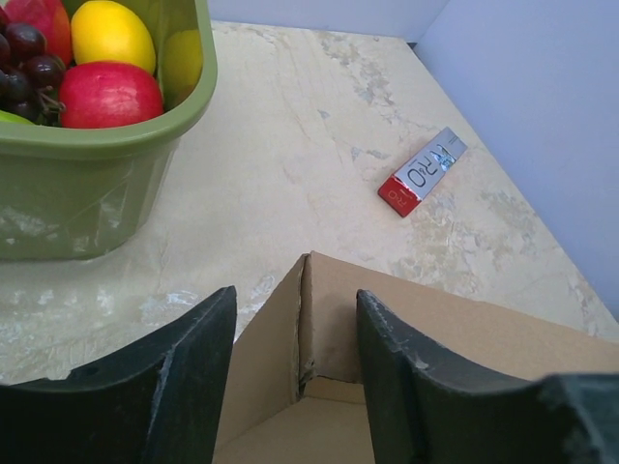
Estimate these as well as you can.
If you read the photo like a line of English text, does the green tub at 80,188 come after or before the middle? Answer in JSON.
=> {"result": "before"}
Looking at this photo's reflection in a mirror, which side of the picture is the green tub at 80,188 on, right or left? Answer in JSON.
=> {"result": "right"}
